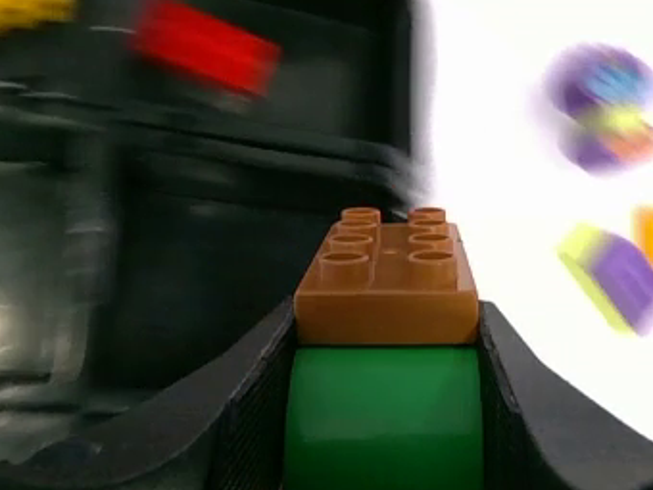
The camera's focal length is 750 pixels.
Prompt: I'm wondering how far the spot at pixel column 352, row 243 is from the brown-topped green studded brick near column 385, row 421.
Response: 0.043 metres

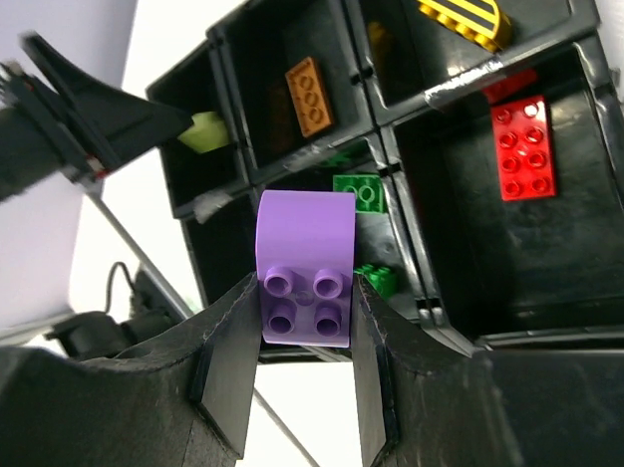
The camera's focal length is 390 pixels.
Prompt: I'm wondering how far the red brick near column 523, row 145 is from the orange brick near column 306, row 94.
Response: 0.189 metres

